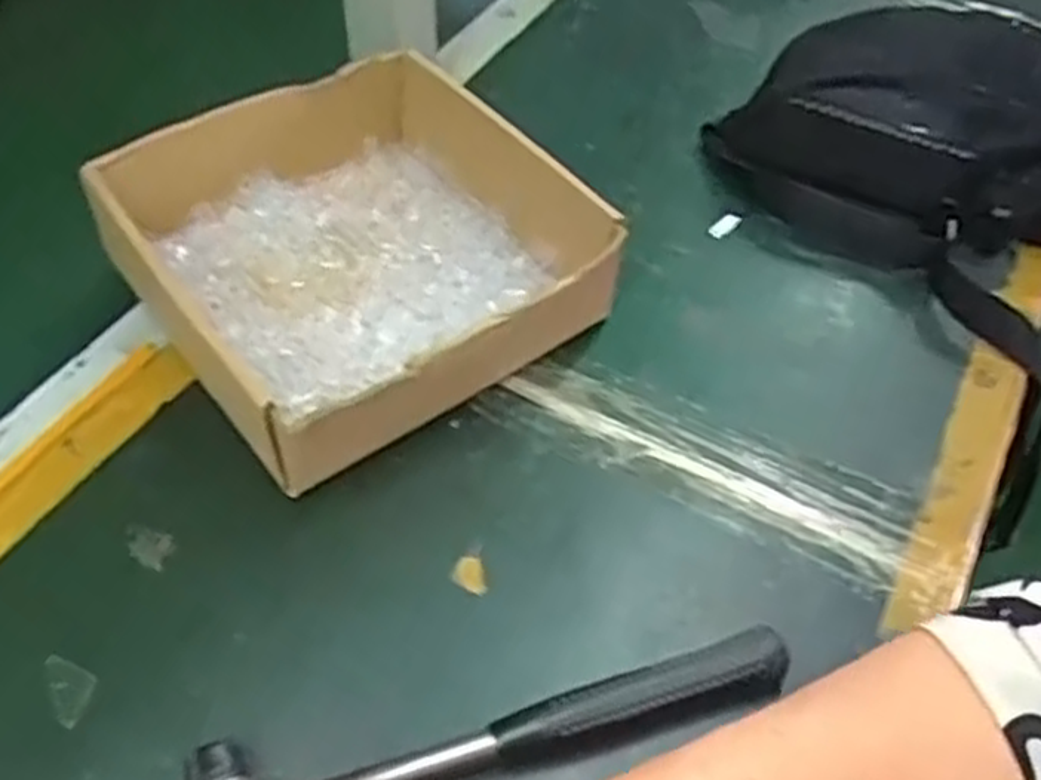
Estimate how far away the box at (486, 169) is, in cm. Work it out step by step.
Endpoints: (172, 345), (532, 141)
Physical size: about 21.7 cm
Size in the image = sqrt((532 - 172)^2 + (345 - 141)^2) = 414 px
Focal length: about 990 px
Depth = focal length * physical size / size in the image = 990 * 21.7 / 414 = 51.9 cm
